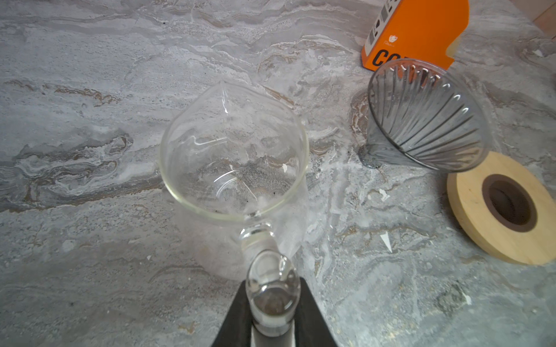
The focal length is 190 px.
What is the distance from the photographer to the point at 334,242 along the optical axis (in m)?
0.20

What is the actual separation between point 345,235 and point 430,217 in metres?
0.11

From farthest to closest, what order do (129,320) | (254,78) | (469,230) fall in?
(254,78)
(469,230)
(129,320)

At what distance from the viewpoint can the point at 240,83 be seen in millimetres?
261

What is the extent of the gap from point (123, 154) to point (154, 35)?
0.18 meters

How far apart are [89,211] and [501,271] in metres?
0.43

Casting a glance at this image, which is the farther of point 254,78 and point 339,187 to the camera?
point 254,78

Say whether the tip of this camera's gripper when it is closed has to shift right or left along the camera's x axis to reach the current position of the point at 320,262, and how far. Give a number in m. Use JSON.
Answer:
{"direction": "right", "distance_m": 0.048}

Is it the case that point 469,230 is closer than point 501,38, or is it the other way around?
point 469,230

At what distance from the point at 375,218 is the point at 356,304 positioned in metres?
0.09

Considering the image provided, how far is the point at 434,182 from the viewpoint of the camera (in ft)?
0.80

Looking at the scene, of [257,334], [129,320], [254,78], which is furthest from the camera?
[254,78]

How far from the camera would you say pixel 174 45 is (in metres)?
0.27

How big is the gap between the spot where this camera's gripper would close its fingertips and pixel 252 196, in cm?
12.2

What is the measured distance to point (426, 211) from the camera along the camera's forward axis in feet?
0.75

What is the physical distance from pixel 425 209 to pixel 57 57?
0.48 metres

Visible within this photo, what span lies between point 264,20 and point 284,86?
0.416 feet

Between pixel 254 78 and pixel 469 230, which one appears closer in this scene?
pixel 469 230

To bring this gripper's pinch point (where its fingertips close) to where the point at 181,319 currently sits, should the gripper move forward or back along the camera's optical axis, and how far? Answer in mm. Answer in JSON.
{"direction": "forward", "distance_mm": 73}

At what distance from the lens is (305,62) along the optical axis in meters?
0.29

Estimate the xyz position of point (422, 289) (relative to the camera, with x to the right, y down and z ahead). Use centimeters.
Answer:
(15.3, 10.5, 19.8)

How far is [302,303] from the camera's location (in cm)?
7.3

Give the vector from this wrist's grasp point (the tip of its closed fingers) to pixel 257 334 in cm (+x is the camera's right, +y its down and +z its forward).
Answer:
(-0.6, 0.9, -1.5)

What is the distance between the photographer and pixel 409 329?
0.604 feet

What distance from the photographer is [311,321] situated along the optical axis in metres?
0.07

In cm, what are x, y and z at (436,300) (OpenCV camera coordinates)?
(16.5, 11.5, 19.6)

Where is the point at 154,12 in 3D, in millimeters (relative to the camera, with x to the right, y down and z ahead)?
(-175, -231, 289)
